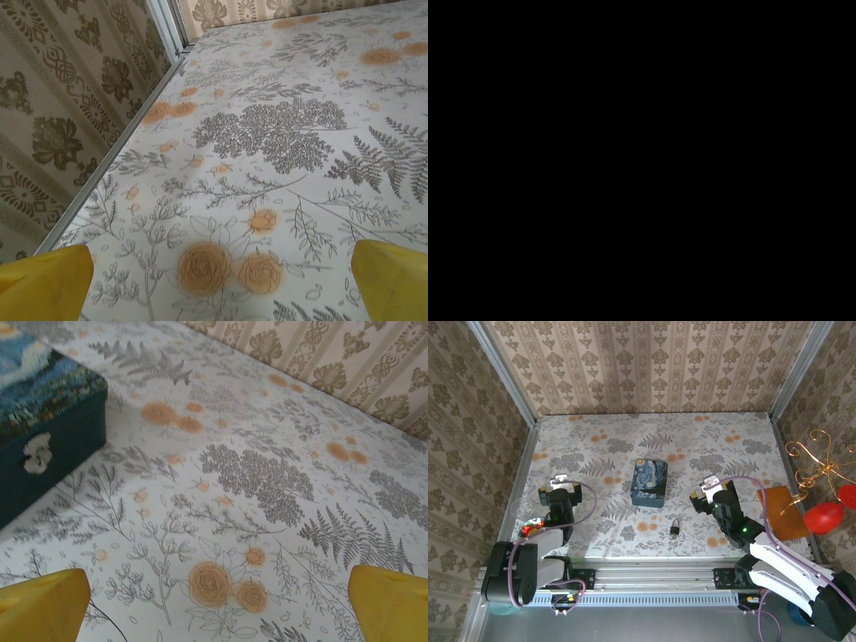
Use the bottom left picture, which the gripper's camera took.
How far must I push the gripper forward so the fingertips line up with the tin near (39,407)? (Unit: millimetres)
130 millimetres.
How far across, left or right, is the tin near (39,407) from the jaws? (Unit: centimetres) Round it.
13 centimetres to the left.
